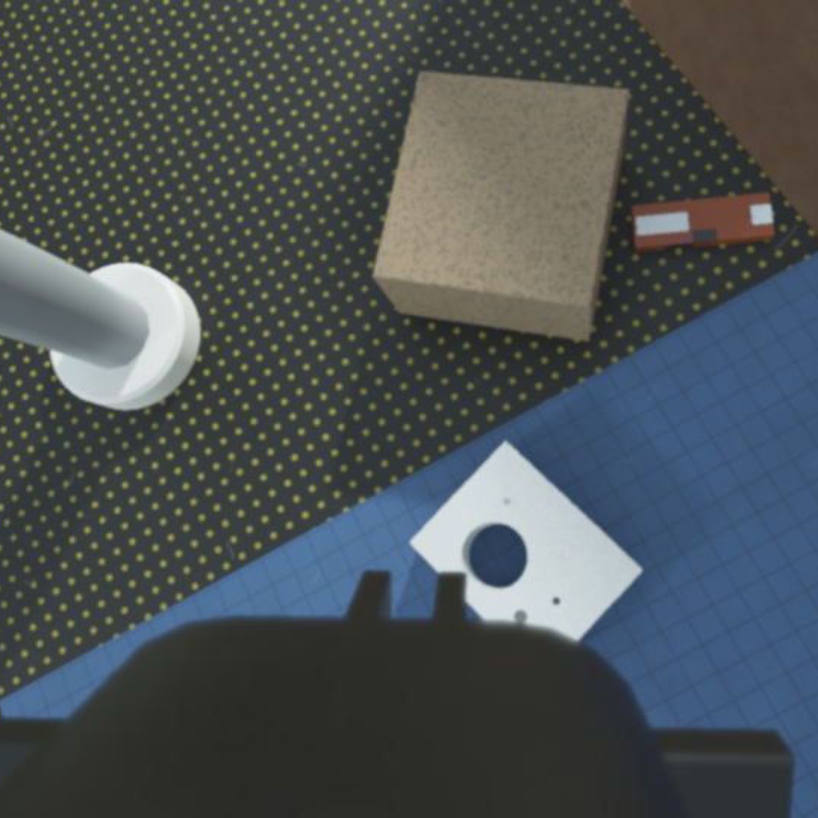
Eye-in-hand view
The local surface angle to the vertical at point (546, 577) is 90°.
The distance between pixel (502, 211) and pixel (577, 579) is 19.5 cm.
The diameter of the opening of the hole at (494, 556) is 3.5 cm.
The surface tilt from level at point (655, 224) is 0°.
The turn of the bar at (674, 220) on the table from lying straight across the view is 1°.
